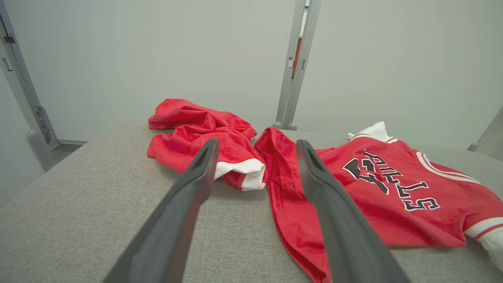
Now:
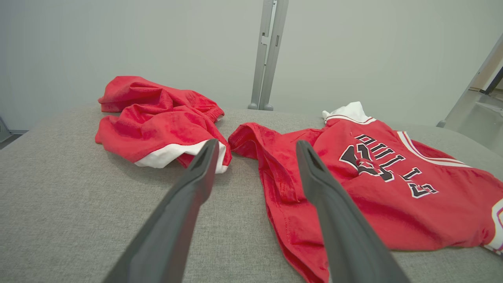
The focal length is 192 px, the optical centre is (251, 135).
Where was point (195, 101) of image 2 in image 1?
[231, 121]
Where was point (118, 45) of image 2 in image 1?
[159, 68]
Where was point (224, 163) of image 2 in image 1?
[263, 181]
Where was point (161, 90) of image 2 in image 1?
[206, 113]
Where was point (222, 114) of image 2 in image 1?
[255, 134]
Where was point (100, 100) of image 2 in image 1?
[151, 119]
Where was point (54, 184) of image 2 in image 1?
[116, 192]
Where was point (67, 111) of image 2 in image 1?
[118, 127]
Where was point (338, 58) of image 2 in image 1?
[363, 81]
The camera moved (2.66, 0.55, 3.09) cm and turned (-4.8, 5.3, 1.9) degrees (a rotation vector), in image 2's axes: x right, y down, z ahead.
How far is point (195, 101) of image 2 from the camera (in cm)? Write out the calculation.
Match in image 1: (231, 121)
Lens distortion: small
Without the rotation = (231, 121) rotated by (4.8, -5.3, -1.9) degrees = (212, 105)
Parallax in x = 212 - 195 = 17 px
Pixels from centre = 212 - 251 = -39 px
Depth = (focal length * move right - pixels from centre * move ahead) / parallax = (192 * 2.66 - (-39) * 3.09) / 17 = (510.72 - (-120.51)) / 17 = 631.23 / 17 = 37.1 cm
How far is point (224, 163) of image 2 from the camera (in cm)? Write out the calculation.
Match in image 1: (263, 181)
Lens distortion: small
Without the rotation = (263, 181) rotated by (4.8, -5.3, -1.9) degrees = (246, 164)
Parallax in x = 246 - 224 = 22 px
Pixels from centre = 246 - 251 = -5 px
Depth = (focal length * move right - pixels from centre * move ahead) / parallax = (192 * 2.66 - (-5) * 3.09) / 22 = (510.72 - (-15.45)) / 22 = 526.17 / 22 = 23.9 cm
